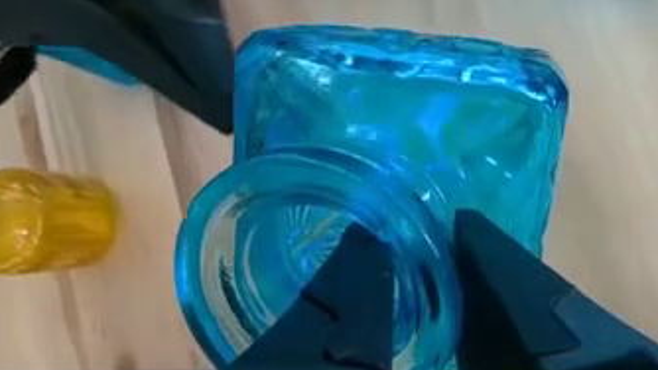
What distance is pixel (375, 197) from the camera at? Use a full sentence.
The photo places pixel (375, 197) at a depth of 99 mm.
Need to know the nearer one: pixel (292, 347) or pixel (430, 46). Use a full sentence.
In this photo, of pixel (292, 347) and pixel (430, 46), the one closer to the camera is pixel (292, 347).
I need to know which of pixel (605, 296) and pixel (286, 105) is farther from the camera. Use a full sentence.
In terms of distance to the camera, between pixel (605, 296) and pixel (286, 105) the larger belongs to pixel (605, 296).
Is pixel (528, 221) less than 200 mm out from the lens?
yes
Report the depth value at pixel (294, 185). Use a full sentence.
From where the picture was taken, pixel (294, 185) is about 103 mm away.
